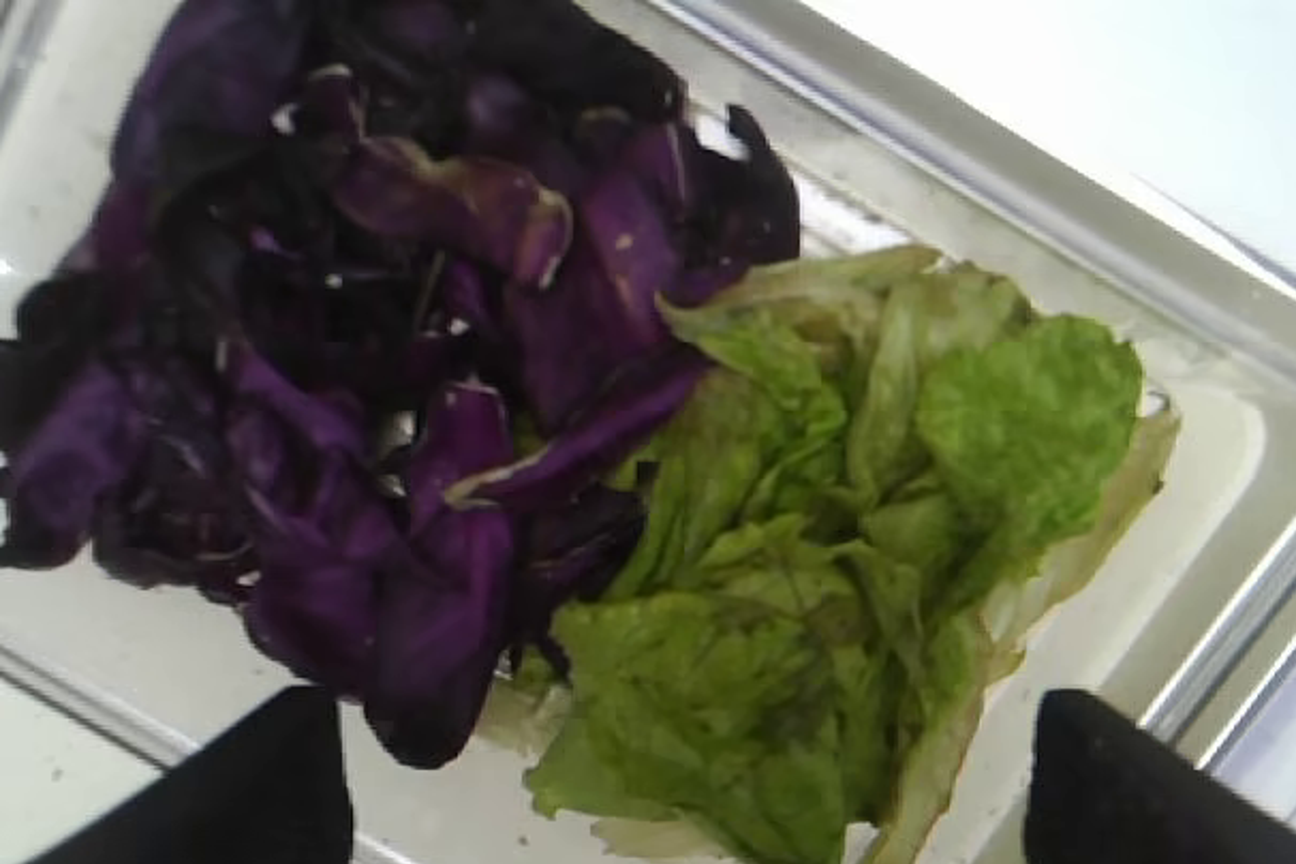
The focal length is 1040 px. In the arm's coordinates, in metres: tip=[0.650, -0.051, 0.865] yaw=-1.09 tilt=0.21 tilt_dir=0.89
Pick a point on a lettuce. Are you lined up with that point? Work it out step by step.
Lettuce: pixel (835, 578)
Where the gripper would land: (710, 642)
Gap right in the image ≈ 0.019 m
Gap up in the image ≈ 0.009 m
Image right, in the arm's axes = (cos(yaw), sin(yaw)) = (cos(-1.09), sin(-1.09)) = (0.462, -0.887)
Image up, in the arm's axes = (-sin(yaw), cos(yaw)) = (0.887, 0.462)
Move = gap right × image right + gap up × image up = 0.019 × (0.462, -0.887) + 0.009 × (0.887, 0.462) = (0.017, -0.013) m
Goal = tip + move = (0.650, -0.051) + (0.017, -0.013) = (0.667, -0.064) m
Length of the move = √(0.017² + (-0.013)²) = 0.021 m
Lined up (within 0.02 m)? 0.021 ≥ 0.02, so no
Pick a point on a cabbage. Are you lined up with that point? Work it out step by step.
Cabbage: pixel (366, 364)
Where the gripper would land: (710, 642)
Gap right in the image ≈ -0.057 m
Gap up in the image ≈ 0.041 m
Image right, in the arm's axes = (cos(yaw), sin(yaw)) = (cos(-1.09), sin(-1.09)) = (0.462, -0.887)
Image up, in the arm's axes = (-sin(yaw), cos(yaw)) = (0.887, 0.462)
Move = gap right × image right + gap up × image up = -0.057 × (0.462, -0.887) + 0.041 × (0.887, 0.462) = (0.010, 0.070) m
Goal = tip + move = (0.650, -0.051) + (0.010, 0.070) = (0.660, 0.019) m
Length of the move = √(0.010² + 0.070²) = 0.071 m
Lined up (within 0.02 m)? 0.071 ≥ 0.02, so no
